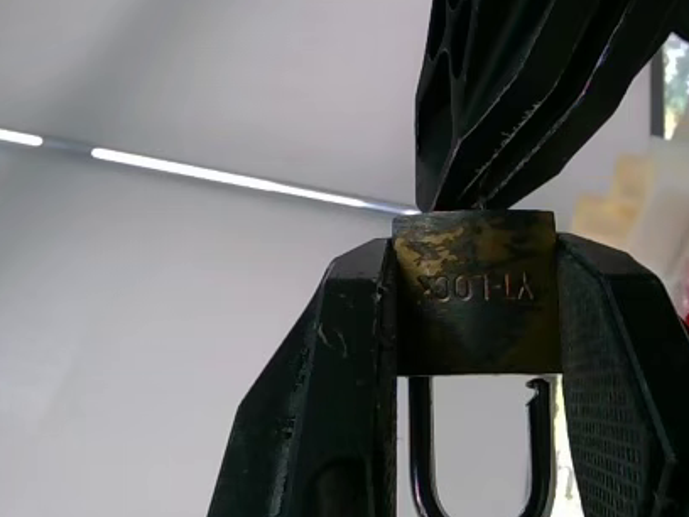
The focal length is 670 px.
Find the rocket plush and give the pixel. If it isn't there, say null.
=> null
dist the surface at <488, 272> to the brass padlock at <471, 296> in centimeters? If it isn't there, say null.
=> 0.4
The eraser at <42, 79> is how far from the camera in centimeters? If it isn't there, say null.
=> null
